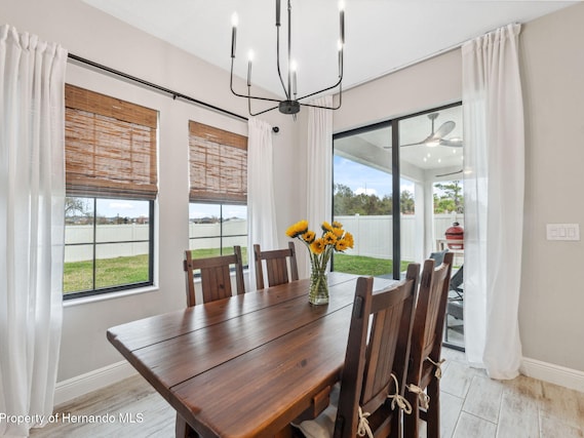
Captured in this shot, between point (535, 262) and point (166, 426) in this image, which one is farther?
point (535, 262)

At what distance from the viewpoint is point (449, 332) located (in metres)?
2.93

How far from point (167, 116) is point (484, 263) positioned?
306cm

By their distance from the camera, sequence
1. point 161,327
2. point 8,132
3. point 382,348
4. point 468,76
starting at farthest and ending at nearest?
1. point 468,76
2. point 8,132
3. point 161,327
4. point 382,348

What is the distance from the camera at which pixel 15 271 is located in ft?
5.16

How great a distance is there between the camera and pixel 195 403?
2.44ft

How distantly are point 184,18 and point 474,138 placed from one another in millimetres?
2624

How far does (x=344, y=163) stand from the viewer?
145 inches

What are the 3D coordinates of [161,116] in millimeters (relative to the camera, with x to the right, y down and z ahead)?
(-1157, -909, 2379)

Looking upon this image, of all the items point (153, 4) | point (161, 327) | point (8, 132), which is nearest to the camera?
point (161, 327)

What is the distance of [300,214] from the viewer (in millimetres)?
3756

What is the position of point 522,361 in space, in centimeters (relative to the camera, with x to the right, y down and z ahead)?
(186, 115, 224)

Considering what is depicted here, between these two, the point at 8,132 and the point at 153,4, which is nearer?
the point at 8,132

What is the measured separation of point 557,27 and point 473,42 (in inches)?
21.0

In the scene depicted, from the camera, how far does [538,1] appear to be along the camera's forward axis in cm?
204

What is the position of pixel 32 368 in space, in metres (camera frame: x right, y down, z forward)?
(-1.58, 0.91, 1.61)

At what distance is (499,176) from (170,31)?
3.00 m

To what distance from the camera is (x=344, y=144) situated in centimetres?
367

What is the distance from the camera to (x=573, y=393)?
2.01 metres

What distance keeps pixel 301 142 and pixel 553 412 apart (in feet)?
11.3

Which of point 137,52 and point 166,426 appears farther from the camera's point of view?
point 137,52

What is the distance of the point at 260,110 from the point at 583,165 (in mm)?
2986

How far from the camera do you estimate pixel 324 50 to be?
8.49 ft
